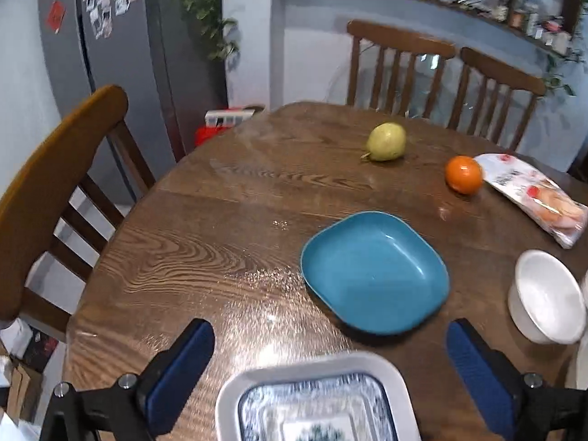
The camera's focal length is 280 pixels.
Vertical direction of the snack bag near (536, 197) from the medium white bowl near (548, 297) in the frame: up
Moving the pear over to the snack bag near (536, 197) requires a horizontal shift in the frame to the right.
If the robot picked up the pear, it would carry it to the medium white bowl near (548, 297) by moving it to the right in the frame.
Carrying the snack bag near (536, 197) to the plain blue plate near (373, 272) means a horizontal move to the left in the frame.
